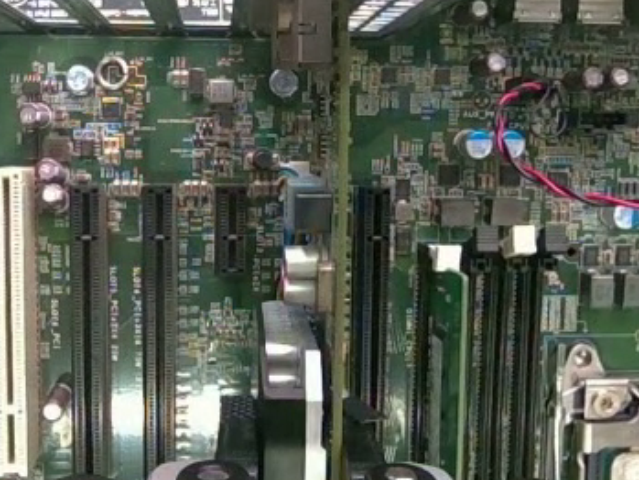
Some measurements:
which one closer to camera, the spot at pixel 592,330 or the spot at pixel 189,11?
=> The spot at pixel 189,11
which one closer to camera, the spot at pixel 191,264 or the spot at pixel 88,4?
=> The spot at pixel 88,4
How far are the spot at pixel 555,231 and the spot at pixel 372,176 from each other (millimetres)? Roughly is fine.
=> 54 millimetres
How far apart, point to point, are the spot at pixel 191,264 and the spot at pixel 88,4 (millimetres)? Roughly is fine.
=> 79 millimetres
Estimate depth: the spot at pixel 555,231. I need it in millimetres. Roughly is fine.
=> 209 millimetres
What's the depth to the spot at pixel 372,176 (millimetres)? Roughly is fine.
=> 215 millimetres
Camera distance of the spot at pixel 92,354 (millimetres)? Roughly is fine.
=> 209 millimetres
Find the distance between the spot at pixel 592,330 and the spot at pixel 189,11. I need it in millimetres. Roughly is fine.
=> 153 millimetres
